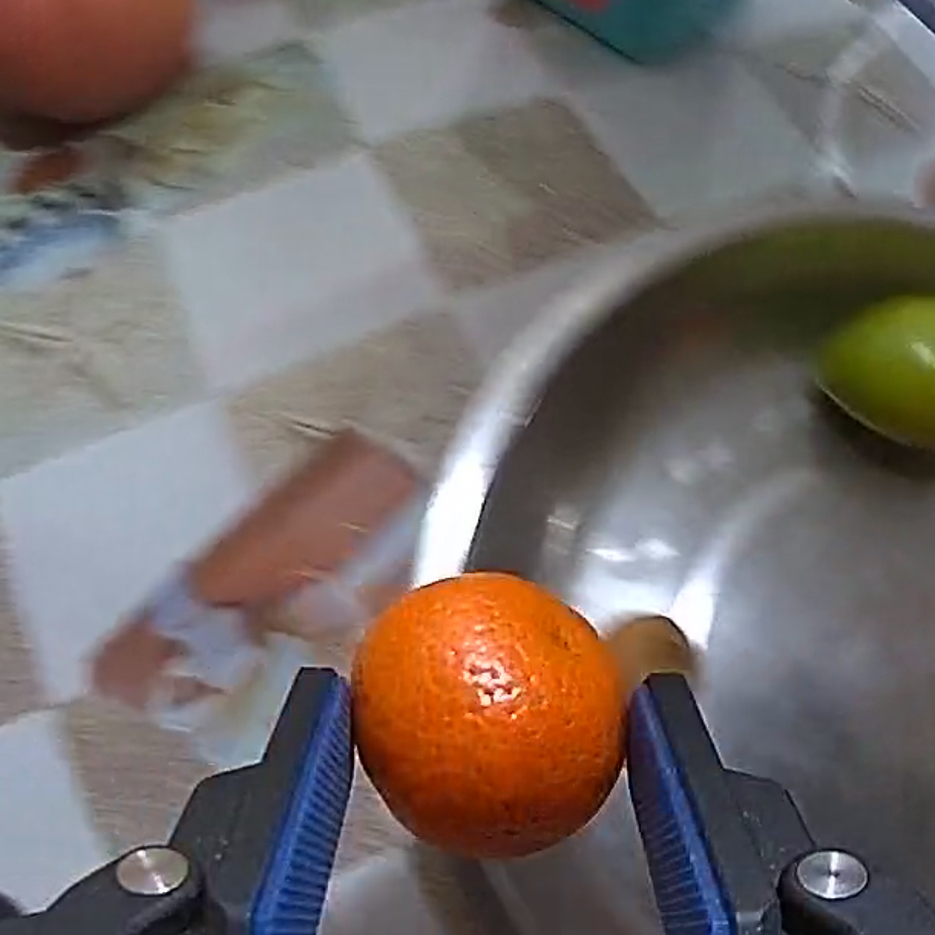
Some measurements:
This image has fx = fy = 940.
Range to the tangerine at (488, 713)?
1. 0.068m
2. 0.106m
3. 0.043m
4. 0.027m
2. 0.106m
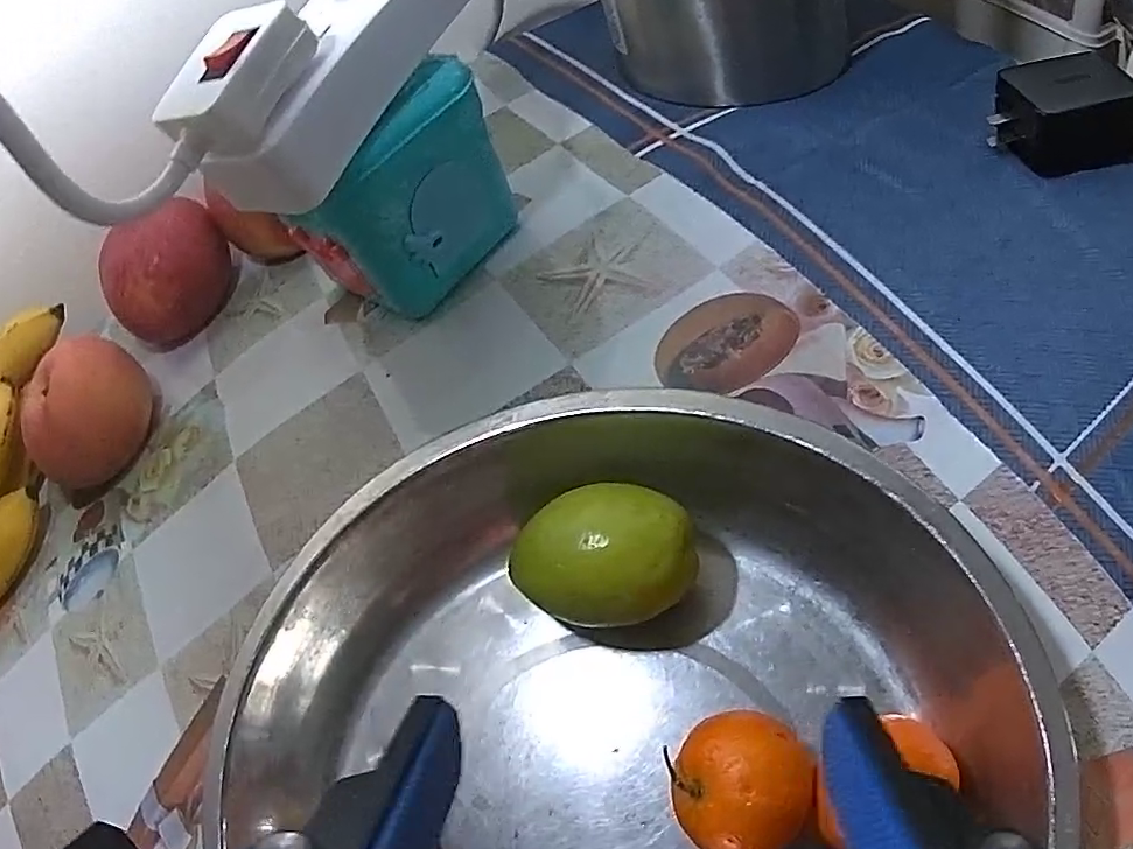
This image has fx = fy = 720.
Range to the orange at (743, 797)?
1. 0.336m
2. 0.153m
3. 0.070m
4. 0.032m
2. 0.153m
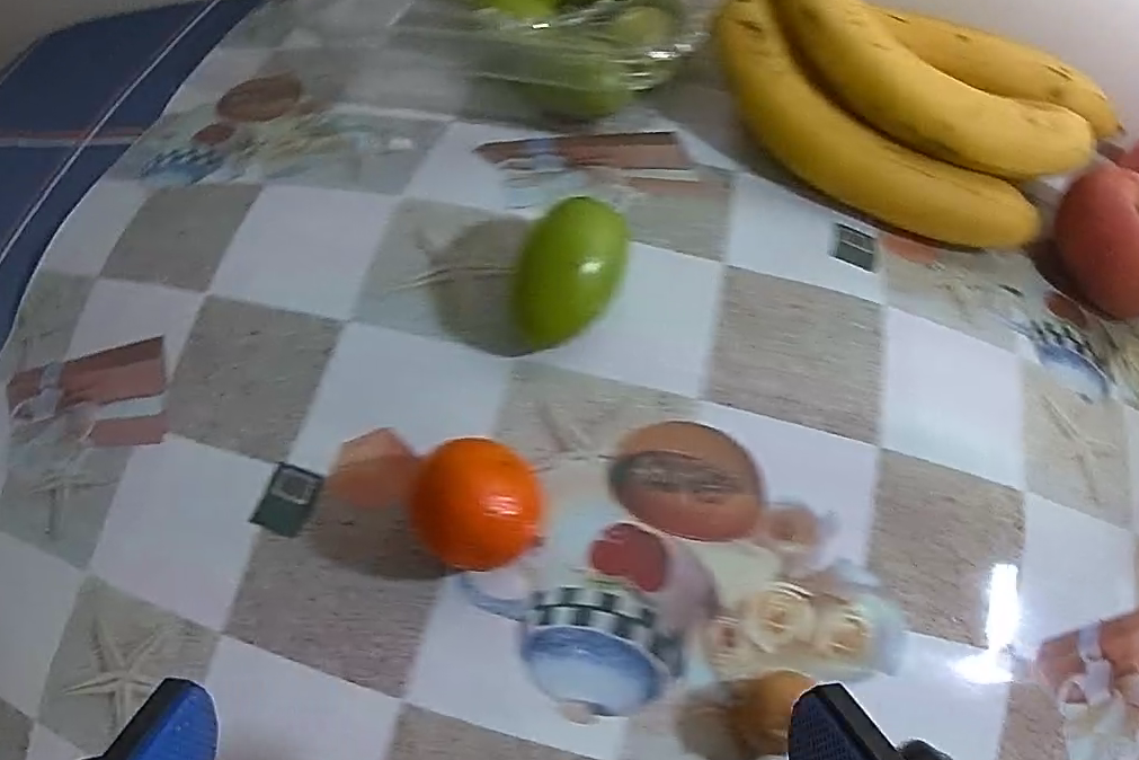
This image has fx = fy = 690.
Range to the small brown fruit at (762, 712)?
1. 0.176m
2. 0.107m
1. 0.176m
